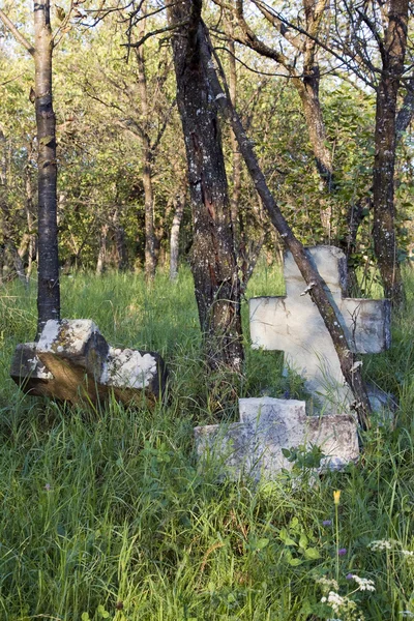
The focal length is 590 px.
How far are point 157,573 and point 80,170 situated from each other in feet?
34.0

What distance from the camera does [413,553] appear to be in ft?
7.16

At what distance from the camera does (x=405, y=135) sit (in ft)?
18.7

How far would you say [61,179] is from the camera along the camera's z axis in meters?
14.4

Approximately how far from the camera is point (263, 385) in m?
3.93

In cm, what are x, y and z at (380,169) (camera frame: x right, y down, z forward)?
(155, -126, 523)

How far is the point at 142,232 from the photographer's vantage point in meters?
24.5

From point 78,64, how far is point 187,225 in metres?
10.9

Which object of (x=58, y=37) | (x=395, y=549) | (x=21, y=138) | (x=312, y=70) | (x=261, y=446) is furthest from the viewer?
(x=21, y=138)

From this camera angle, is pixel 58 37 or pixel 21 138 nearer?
pixel 58 37

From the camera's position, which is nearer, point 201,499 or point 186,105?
point 201,499

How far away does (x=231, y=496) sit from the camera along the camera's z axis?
263 centimetres

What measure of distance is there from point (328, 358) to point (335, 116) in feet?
12.3

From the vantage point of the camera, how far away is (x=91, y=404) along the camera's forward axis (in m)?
3.29

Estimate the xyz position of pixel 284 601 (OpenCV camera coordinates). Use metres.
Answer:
(0.28, 1.06, 2.13)

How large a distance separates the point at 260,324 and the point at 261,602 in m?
2.11

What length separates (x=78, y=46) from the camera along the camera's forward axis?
12289 millimetres

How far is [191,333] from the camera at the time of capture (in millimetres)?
4668

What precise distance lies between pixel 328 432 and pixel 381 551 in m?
0.81

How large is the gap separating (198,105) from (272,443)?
7.09 ft

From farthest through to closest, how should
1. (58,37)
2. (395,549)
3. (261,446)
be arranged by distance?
1. (58,37)
2. (261,446)
3. (395,549)

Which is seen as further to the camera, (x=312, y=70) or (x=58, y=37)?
(x=312, y=70)

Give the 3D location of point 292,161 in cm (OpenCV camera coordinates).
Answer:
(102, -177, 699)
